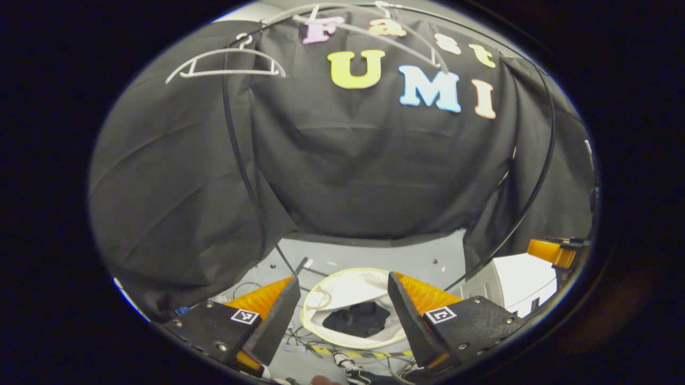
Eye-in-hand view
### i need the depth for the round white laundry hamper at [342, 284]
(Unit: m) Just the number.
0.630

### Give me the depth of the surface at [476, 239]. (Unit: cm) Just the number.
115.1

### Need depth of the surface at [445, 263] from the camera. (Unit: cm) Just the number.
110.6

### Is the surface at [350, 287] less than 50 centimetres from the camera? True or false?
False.

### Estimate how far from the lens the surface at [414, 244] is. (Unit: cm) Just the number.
130.9

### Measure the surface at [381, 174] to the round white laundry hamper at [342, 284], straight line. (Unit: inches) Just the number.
28.3

